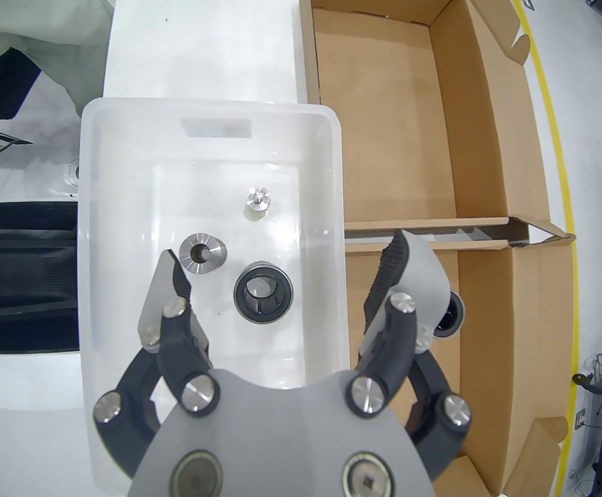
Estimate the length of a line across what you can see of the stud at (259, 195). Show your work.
True span: about 2.5 cm
Opposite edges: (255, 211), (262, 186)
Apparent span = sqrt((262 - 255)^2 + (211 - 186)^2) = 26 px
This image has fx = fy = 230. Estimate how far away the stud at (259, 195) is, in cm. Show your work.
Distance from the camera = focal length * true span / apparent span = 230 * 2.5 / 26 = 22.1 cm
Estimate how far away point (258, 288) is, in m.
0.210
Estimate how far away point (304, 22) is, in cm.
25.9
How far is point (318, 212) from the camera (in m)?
0.223
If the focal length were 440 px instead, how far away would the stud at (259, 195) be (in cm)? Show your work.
Distance from the camera = focal length * true span / apparent span = 440 * 2.5 / 26 = 42.3 cm
